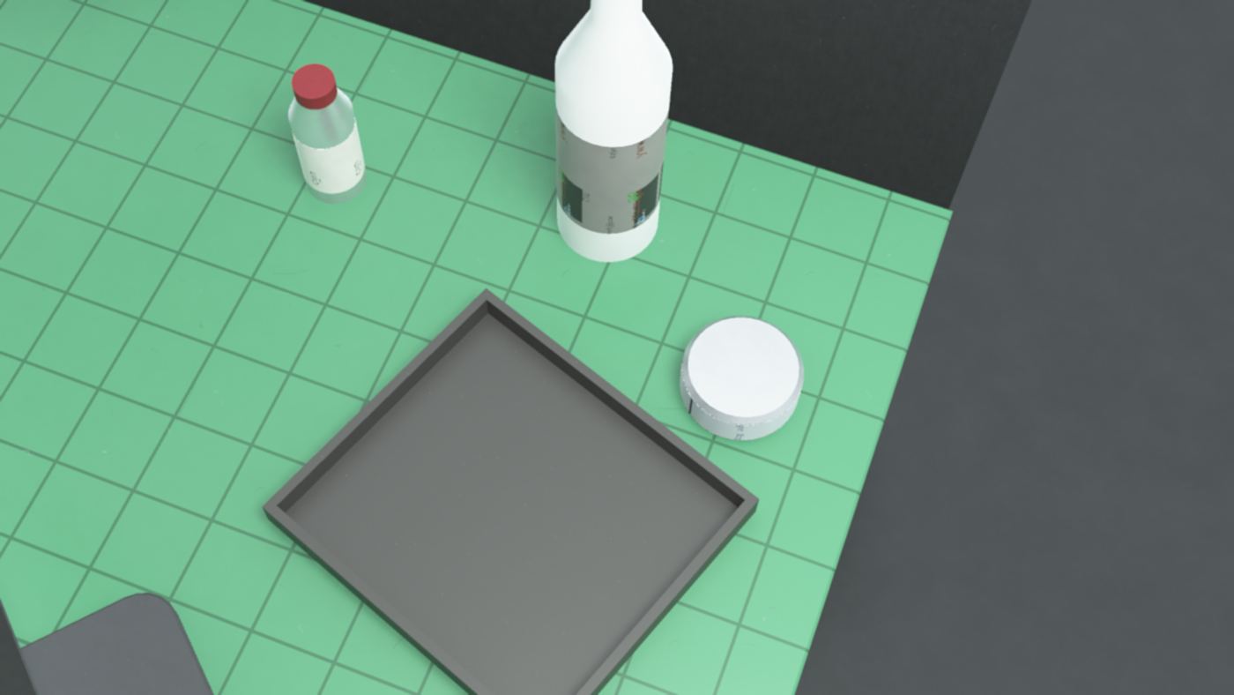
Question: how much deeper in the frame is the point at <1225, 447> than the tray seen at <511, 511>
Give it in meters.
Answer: 1.043

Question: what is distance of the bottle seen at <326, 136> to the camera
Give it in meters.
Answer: 1.115

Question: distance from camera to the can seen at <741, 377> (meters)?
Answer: 1.095

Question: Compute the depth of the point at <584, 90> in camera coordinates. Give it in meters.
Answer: 1.004

